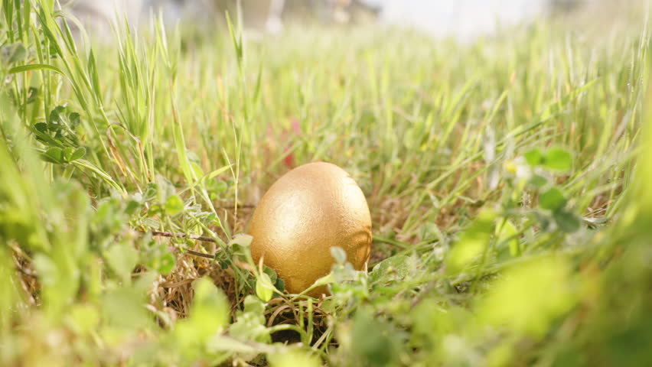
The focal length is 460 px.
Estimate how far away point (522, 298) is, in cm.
9.0
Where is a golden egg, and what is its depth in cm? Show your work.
Location: (310, 225)
Opposite edges: (272, 267), (353, 179)
Span in pixels = √((353 - 272)² + (267 - 179)²) = 120 px
True span ≈ 4.5 cm
Distance from the camera = focal length · true span / span in pixels = 460 · 4.5 / 120 = 17.2 cm
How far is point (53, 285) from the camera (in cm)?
9.9
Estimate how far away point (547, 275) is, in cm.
8.9
